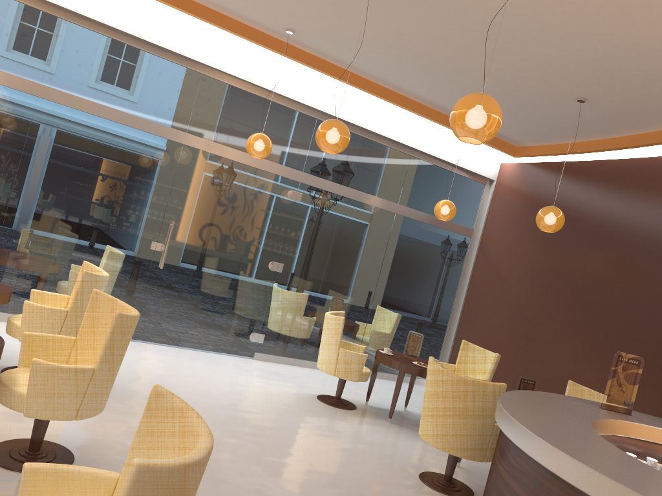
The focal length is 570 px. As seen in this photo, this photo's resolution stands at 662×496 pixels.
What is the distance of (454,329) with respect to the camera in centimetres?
931

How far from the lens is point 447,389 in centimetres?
463

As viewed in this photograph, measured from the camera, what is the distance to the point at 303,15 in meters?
6.01

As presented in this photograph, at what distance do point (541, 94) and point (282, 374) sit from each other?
4585 mm

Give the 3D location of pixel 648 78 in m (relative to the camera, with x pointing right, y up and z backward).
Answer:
(2.96, 1.58, -5.34)

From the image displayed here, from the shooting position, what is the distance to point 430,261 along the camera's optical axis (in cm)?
900

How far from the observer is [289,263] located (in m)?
7.88

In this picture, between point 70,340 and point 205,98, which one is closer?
point 70,340

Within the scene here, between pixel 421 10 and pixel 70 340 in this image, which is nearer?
pixel 70 340

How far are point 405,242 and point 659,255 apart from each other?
3425 mm

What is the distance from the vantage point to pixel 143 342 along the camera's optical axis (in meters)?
7.09

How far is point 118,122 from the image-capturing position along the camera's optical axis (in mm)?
6663

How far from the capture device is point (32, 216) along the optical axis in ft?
20.9

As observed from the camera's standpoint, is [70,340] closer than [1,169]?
Yes

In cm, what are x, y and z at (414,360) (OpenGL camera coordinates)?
(99, -134, -683)

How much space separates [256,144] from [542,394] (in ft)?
13.1

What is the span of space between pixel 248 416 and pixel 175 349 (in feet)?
7.42

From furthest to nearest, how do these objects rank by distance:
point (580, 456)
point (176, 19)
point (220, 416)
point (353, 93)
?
point (353, 93) > point (176, 19) > point (220, 416) > point (580, 456)

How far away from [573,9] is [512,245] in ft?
15.3

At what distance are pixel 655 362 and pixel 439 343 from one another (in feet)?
11.6

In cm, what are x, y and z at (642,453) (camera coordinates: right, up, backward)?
(216, -142, -396)

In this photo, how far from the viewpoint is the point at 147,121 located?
6810mm

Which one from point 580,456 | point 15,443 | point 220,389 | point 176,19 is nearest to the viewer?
point 580,456
